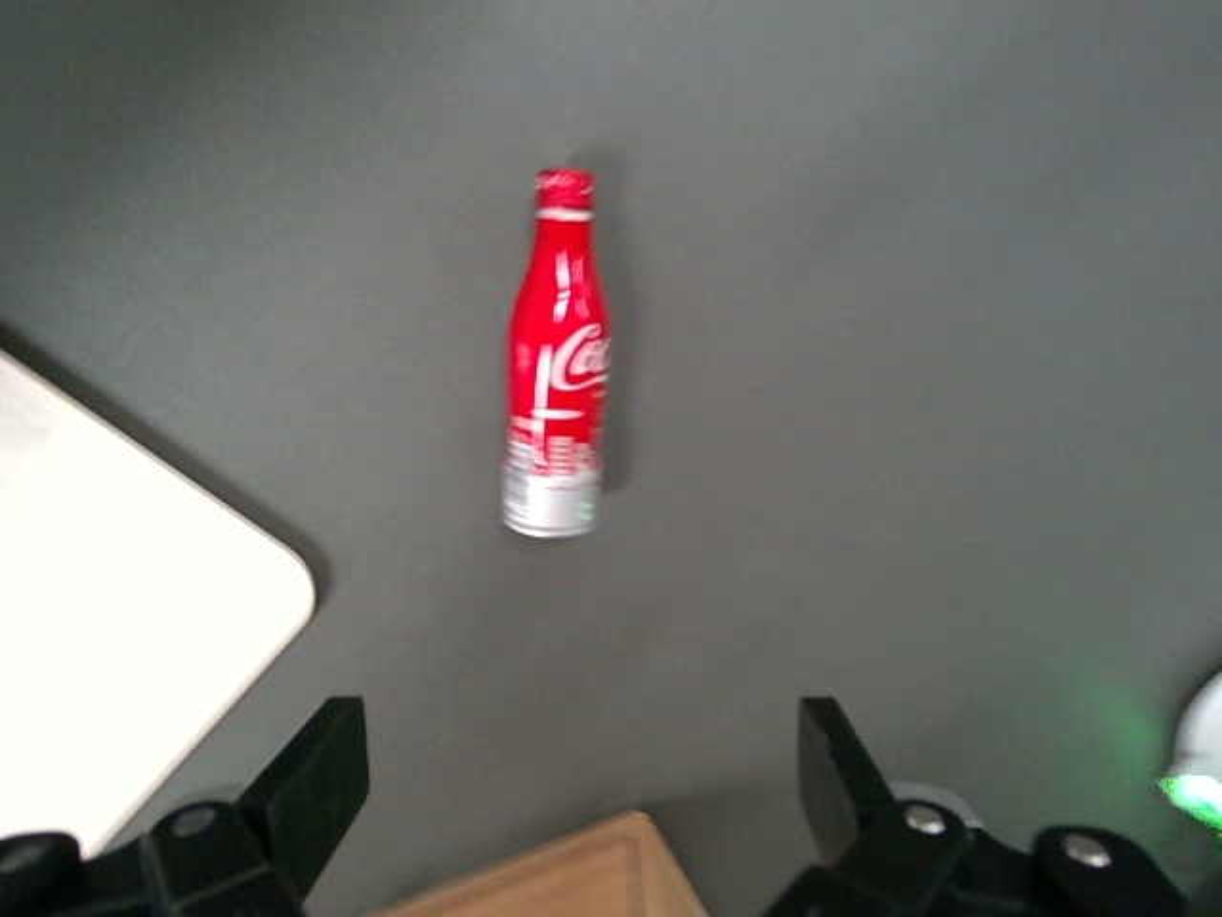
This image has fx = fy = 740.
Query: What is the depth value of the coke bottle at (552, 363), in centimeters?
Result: 35.7 centimeters
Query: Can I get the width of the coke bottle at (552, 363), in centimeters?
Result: 5.0 centimeters
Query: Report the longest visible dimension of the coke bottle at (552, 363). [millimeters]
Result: 182 millimeters
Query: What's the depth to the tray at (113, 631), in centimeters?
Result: 43.6 centimeters
